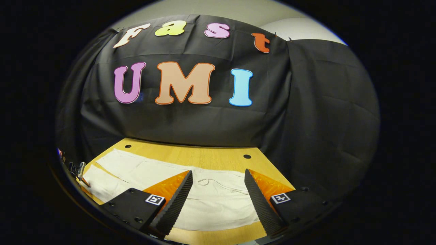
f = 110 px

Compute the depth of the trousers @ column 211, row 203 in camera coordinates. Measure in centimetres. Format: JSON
{"result_cm": 33}
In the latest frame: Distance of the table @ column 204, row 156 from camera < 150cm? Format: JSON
{"result": true}
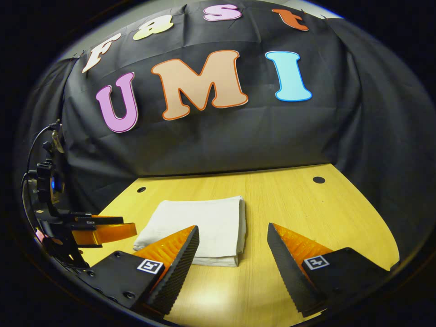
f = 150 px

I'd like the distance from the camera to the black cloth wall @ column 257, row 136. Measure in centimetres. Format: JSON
{"result_cm": 63}
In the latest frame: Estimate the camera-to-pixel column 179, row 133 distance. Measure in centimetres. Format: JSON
{"result_cm": 67}
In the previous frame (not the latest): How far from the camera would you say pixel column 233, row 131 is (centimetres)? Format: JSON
{"result_cm": 86}
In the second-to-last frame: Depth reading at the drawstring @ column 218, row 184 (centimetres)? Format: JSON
{"result_cm": 46}
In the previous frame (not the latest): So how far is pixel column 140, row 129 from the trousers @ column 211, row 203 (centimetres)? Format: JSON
{"result_cm": 81}
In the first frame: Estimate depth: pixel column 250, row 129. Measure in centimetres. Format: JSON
{"result_cm": 91}
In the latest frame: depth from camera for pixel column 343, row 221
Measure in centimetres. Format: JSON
{"result_cm": 31}
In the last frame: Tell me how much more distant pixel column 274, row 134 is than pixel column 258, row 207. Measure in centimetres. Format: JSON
{"result_cm": 11}
